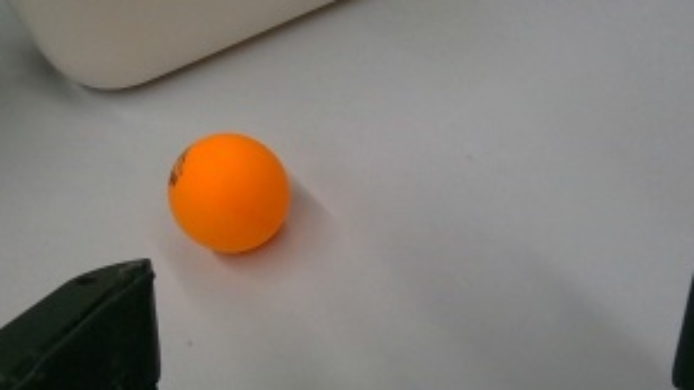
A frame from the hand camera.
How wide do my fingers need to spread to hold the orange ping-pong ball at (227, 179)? 38 mm
